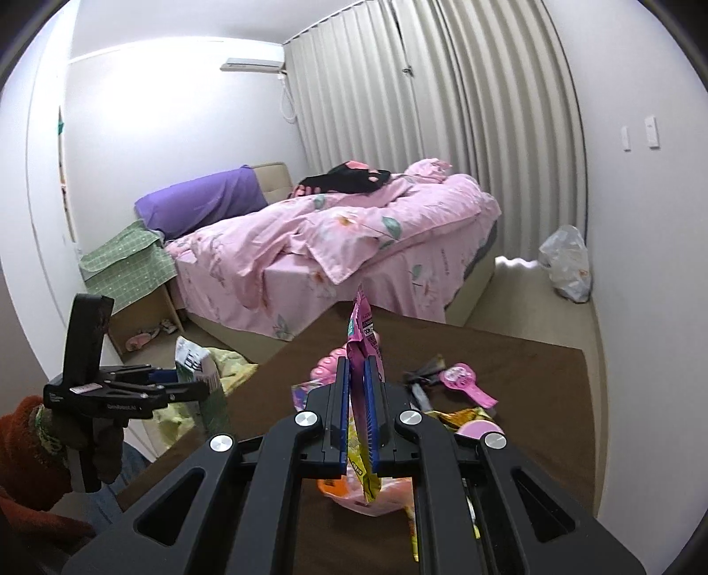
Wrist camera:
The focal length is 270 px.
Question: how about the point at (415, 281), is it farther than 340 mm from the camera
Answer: Yes

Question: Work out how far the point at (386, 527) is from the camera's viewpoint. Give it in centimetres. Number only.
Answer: 20.1

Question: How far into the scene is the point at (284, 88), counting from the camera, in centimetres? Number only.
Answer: 241.4

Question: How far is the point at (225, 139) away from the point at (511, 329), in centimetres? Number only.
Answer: 277.0

